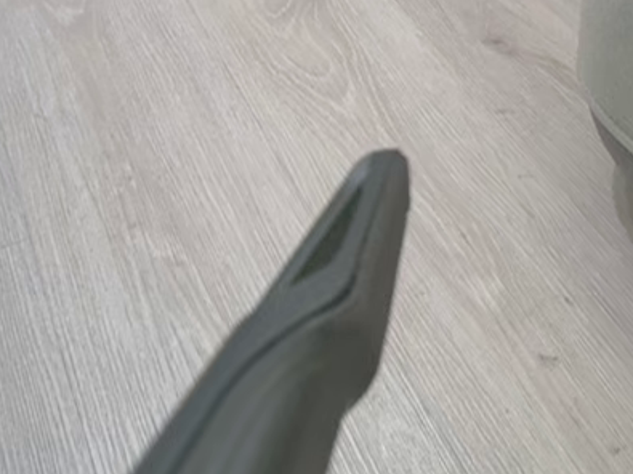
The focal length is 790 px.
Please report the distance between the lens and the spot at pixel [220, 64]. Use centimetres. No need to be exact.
80 cm
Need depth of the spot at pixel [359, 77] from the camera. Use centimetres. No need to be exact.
77 cm
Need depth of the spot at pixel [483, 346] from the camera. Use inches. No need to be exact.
23 in
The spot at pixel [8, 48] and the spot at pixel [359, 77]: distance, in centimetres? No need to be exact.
34 cm
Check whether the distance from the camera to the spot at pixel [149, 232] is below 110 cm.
yes
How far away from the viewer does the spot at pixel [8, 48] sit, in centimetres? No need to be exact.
85 cm
